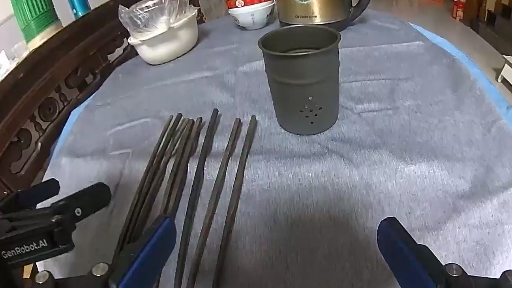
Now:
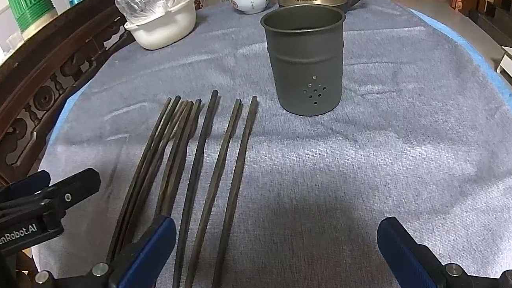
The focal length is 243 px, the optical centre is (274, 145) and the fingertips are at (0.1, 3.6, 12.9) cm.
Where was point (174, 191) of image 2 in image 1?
[175, 206]
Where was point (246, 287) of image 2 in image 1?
out of view
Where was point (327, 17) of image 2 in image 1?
[323, 38]
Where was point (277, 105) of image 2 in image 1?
[275, 123]
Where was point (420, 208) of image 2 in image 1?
[412, 225]
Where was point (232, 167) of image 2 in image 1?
[231, 185]
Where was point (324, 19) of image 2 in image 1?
[320, 40]
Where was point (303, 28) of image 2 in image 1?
[300, 50]
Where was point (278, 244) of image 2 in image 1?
[273, 260]
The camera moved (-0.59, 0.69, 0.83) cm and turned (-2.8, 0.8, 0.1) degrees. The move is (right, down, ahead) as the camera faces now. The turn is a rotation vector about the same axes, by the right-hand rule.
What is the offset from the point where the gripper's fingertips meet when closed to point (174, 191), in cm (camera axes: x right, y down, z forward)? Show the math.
Same point in image 1: (175, 206)
Lens distortion: small
With the camera's turn undone = (175, 206) rotated by (2.8, -0.8, -0.1) degrees = (172, 194)
Parallax in y = 194 - 191 = 3 px, too small to triangulate
Estimated depth: about 22.0 cm
Right of the camera: about -9.7 cm
Down from the camera: about 4.4 cm
Offset = (right, down, depth) - fingertips = (-9.7, 4.4, 22.0) - (0.1, 3.6, 12.9) = (-9.8, 0.8, 9.1) cm
Would the fingertips close on that exact spot? no
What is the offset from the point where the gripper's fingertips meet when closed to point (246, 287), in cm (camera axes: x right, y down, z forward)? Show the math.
Same point in image 1: out of view, so can't triangulate
Estimated depth: about 15.7 cm
Right of the camera: about -2.1 cm
Down from the camera: about 10.4 cm
Offset = (right, down, depth) - fingertips = (-2.1, 10.4, 15.7) - (0.1, 3.6, 12.9) = (-2.2, 6.8, 2.8) cm
Would the fingertips close on that exact spot? no
